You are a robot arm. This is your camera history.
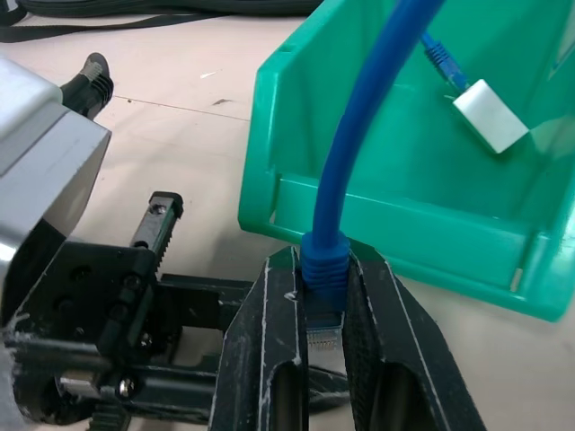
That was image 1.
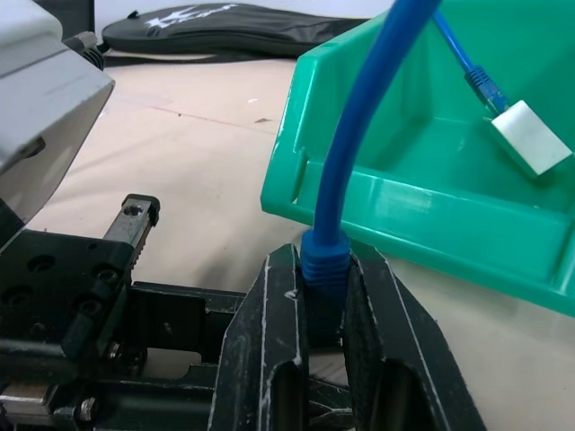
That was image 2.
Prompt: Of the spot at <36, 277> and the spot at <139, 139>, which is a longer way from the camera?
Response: the spot at <139, 139>

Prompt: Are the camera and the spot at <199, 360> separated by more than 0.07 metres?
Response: yes

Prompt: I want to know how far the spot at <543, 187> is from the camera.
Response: 0.21 metres

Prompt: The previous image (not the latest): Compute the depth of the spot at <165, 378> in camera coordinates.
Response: 0.11 metres

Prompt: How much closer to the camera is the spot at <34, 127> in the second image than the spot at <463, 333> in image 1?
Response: 0.08 metres

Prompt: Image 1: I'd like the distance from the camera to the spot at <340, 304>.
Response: 0.08 metres

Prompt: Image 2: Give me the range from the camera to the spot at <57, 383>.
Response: 0.09 metres

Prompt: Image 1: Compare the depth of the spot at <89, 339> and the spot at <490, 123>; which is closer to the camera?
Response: the spot at <89, 339>

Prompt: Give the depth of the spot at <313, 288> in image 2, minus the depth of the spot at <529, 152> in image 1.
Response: -0.12 metres

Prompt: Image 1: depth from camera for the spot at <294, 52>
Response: 0.14 metres

